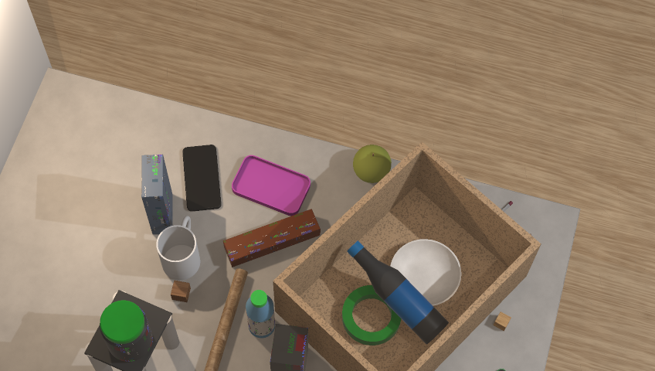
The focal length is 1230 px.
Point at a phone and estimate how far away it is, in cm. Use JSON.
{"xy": [201, 178], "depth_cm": 249.6}
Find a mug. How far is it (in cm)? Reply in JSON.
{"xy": [178, 250], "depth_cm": 243.4}
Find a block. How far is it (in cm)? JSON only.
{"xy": [502, 321], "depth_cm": 236.2}
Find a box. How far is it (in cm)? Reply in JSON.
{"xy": [156, 192], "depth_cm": 229.0}
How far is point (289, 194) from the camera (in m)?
2.490
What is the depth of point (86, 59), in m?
3.459
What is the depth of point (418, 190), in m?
2.498
